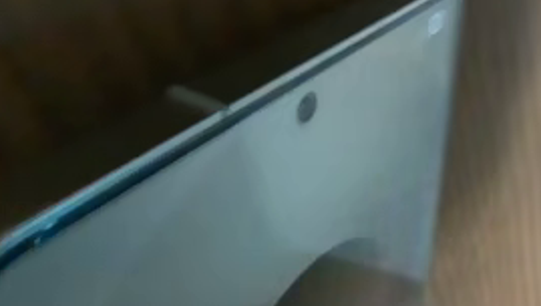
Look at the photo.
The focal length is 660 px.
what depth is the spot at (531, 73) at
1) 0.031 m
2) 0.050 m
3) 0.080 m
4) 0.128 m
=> 4) 0.128 m
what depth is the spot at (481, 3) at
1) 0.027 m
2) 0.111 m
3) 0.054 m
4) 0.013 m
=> 2) 0.111 m
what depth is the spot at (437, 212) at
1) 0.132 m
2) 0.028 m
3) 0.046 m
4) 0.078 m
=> 1) 0.132 m
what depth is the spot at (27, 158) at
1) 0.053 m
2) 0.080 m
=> 2) 0.080 m
